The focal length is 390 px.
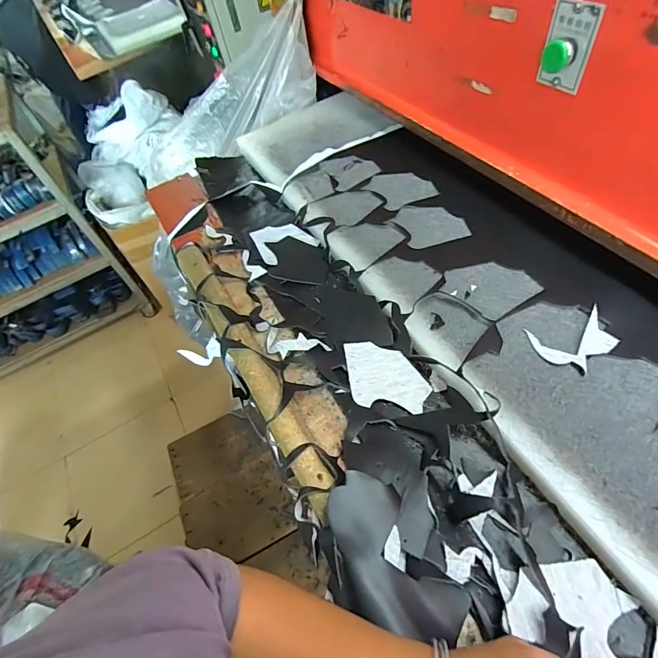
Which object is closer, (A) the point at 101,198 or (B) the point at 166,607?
(B) the point at 166,607

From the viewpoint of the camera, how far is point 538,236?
61.9cm

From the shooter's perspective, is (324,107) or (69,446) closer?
(324,107)

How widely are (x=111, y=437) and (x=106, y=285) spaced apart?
29.09 inches

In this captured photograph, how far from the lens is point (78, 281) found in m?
1.847

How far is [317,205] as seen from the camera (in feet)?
2.452

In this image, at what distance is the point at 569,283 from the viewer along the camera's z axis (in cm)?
55.8

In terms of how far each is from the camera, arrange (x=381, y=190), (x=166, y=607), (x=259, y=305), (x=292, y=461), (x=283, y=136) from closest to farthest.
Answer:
(x=166, y=607) < (x=292, y=461) < (x=259, y=305) < (x=381, y=190) < (x=283, y=136)

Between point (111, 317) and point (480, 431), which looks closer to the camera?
point (480, 431)

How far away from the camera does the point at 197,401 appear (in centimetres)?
166.7

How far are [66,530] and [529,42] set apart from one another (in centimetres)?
194.7

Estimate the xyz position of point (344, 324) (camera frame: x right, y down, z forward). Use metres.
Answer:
(0.025, -0.007, 0.613)

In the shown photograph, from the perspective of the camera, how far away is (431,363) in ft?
1.828

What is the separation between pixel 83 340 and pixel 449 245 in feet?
6.650

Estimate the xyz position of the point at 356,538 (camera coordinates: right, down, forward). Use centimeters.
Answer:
(2.8, 21.3, 39.7)

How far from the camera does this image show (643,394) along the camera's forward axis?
460 millimetres

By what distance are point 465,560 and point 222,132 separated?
112.5 centimetres

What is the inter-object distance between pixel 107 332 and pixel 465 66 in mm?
2051

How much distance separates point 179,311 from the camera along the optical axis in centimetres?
143.3

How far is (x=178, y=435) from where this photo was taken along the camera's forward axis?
5.340ft

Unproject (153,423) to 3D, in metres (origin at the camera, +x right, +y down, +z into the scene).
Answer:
(-0.747, 0.403, 1.665)

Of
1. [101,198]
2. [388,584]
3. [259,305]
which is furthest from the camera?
[101,198]

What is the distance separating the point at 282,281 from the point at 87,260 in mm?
1495
